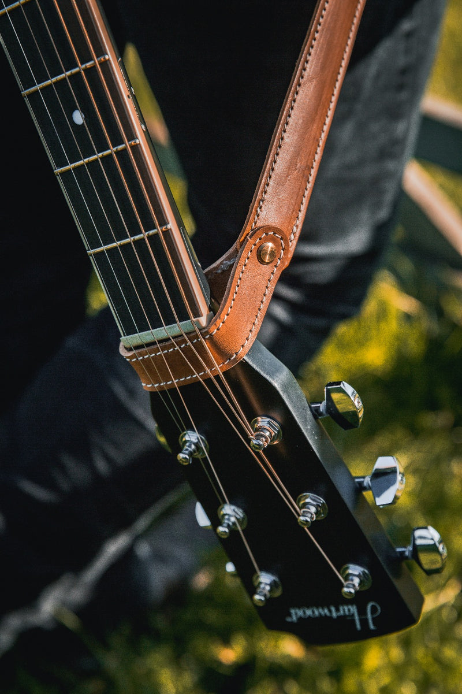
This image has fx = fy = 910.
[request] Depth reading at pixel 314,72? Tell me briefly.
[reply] About 37.9 centimeters.
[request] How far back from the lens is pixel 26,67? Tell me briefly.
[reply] 38.2 centimeters from the camera.
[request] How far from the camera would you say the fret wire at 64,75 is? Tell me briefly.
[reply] Close to 37.4 centimeters.
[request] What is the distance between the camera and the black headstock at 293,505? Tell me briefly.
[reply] About 39.8 centimeters from the camera.
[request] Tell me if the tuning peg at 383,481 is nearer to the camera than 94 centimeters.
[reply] Yes.
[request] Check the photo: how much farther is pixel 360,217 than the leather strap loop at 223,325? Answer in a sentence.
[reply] That's about 13.2 centimeters.
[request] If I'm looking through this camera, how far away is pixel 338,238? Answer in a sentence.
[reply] I'd estimate 50.2 centimeters.
